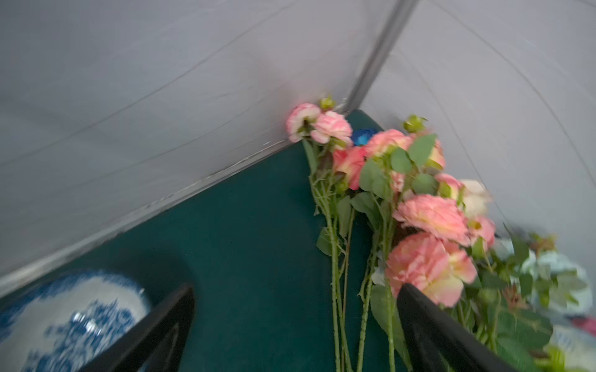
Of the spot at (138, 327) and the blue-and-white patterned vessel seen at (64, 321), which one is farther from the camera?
the blue-and-white patterned vessel seen at (64, 321)
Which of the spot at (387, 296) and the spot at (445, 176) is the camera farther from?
the spot at (445, 176)
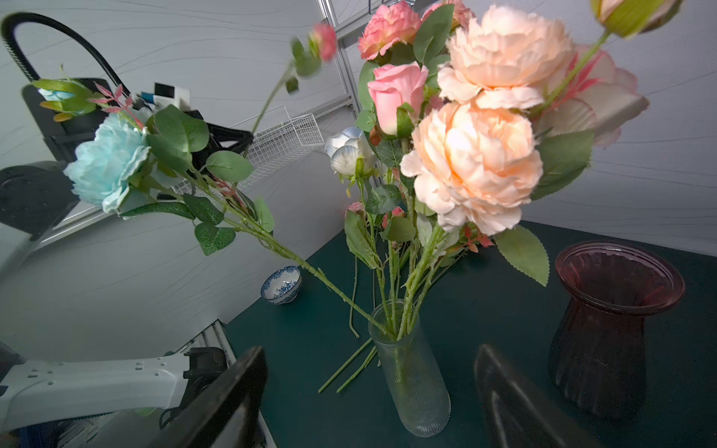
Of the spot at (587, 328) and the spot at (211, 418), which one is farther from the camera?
the spot at (587, 328)
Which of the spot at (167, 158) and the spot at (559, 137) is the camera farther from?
the spot at (167, 158)
